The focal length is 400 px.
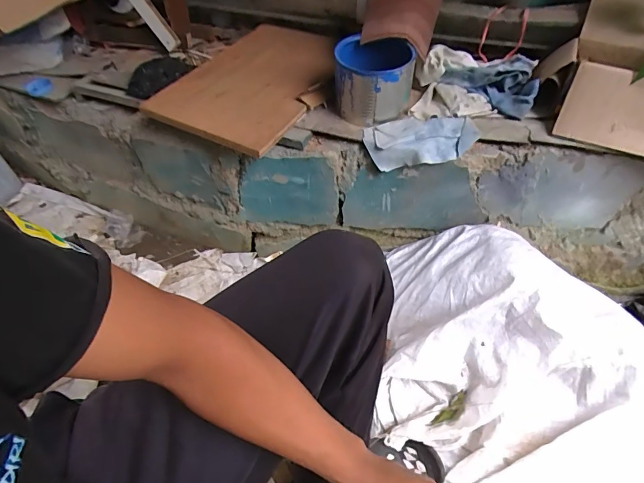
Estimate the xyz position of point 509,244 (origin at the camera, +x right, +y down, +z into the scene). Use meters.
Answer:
(0.352, 0.005, 0.751)

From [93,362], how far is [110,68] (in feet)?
2.942

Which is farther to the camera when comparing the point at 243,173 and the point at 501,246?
the point at 243,173

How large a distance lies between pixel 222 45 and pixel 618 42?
88.5cm

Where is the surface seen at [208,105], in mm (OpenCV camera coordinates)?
(-226, -272, 800)

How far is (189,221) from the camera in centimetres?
102.7

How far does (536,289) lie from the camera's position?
69.3cm

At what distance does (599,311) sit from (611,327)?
0.031m

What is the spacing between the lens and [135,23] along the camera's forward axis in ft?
3.242

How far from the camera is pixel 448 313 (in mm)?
763

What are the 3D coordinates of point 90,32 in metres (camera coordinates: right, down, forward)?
(-0.582, -0.524, 1.007)

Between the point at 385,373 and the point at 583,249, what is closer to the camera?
the point at 385,373

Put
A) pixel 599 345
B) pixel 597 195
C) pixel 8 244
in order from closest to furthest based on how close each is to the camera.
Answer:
pixel 8 244 < pixel 599 345 < pixel 597 195

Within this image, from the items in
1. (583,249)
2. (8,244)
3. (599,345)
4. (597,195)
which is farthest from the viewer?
(583,249)

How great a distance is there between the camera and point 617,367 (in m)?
0.671

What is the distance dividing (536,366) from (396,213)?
389mm

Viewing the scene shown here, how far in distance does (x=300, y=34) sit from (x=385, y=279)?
2.676 ft

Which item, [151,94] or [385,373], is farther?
[151,94]

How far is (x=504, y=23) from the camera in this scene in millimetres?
839

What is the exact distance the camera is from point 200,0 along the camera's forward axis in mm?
1028

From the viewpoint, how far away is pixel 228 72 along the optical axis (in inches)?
34.74

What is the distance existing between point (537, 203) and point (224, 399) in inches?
28.50

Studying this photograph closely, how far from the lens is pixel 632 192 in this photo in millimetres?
775
